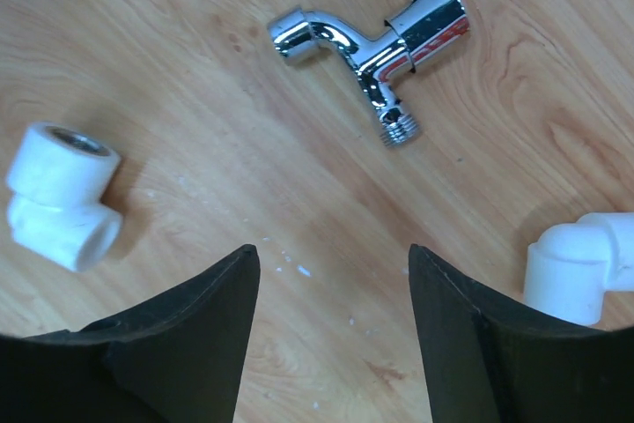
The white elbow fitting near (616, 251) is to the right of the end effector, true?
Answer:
yes
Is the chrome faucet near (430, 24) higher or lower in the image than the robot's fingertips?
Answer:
higher
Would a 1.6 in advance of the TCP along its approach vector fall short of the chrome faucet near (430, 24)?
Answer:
yes
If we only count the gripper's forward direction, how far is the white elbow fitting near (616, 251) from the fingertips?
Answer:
approximately 0.9 cm
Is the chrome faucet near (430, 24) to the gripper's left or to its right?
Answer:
right
